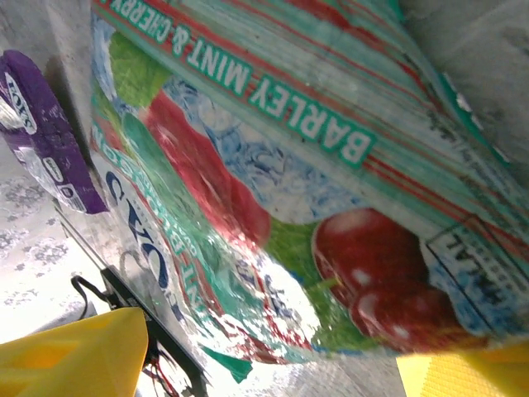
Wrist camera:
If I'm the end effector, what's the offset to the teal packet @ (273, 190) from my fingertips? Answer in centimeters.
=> Travel 0.0cm to the right, 4.8cm up and 1.5cm back.
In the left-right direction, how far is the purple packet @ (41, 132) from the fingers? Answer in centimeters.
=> I'd say 17.4cm to the left.
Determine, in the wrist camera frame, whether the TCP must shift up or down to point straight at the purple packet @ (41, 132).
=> Up, in the camera frame.
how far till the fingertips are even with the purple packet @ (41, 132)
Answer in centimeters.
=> Roughly 17.8cm ahead of the tips.
